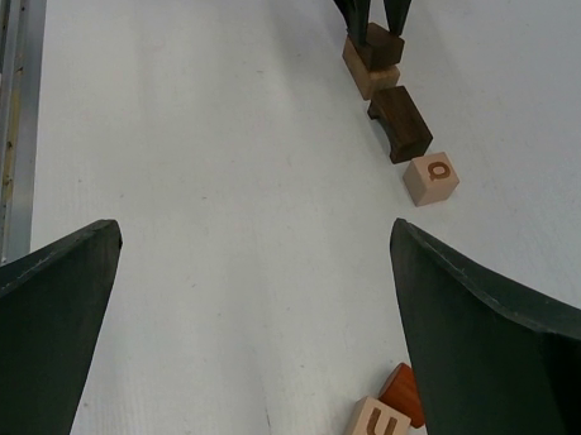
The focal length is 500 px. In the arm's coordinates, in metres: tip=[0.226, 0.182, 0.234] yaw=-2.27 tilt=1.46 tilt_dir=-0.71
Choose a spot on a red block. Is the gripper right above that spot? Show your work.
Red block: pixel (404, 390)
Spot straight below the gripper: (237, 380)
Offset right in the image ≈ 0.104 m
Offset up in the image ≈ -0.010 m
Image right, in the arm's axes = (cos(yaw), sin(yaw)) = (cos(-2.27), sin(-2.27)) = (-0.644, -0.765)
Image up, in the arm's axes = (-sin(yaw), cos(yaw)) = (0.765, -0.644)
Move = offset right × image right + offset up × image up = 0.104 × (-0.644, -0.765) + (-0.010) × (0.765, -0.644) = (-0.075, -0.073) m
Goal = tip + move = (0.226, 0.182) + (-0.075, -0.073) = (0.151, 0.109) m
Distance to move = √((-0.075)² + (-0.073)²) = 0.105 m
Lined up (within 0.02 m)? 0.105 ≥ 0.02, so no
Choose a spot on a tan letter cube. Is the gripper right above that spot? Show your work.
Tan letter cube: pixel (429, 178)
Spot straight below the gripper: (237, 380)
Offset right in the image ≈ 0.143 m
Offset up in the image ≈ 0.145 m
Image right, in the arm's axes = (cos(yaw), sin(yaw)) = (cos(-2.27), sin(-2.27)) = (-0.644, -0.765)
Image up, in the arm's axes = (-sin(yaw), cos(yaw)) = (0.765, -0.644)
Move = offset right × image right + offset up × image up = 0.143 × (-0.644, -0.765) + 0.145 × (0.765, -0.644) = (0.019, -0.203) m
Goal = tip + move = (0.226, 0.182) + (0.019, -0.203) = (0.245, -0.021) m
Distance to move = √(0.019² + (-0.203)²) = 0.204 m
Lined up (within 0.02 m)? 0.204 ≥ 0.02, so no
